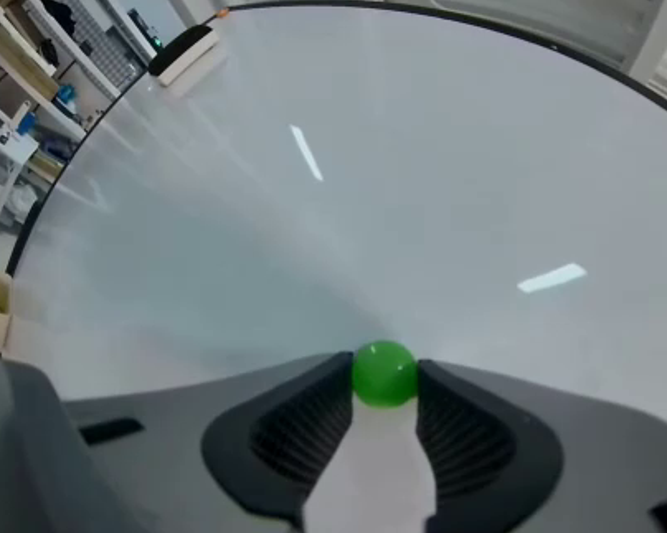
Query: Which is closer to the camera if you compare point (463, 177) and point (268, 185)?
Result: point (463, 177)
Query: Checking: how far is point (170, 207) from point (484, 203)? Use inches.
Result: 9.4
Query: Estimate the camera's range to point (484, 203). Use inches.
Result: 4.8
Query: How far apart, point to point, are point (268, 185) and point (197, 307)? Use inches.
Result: 3.7
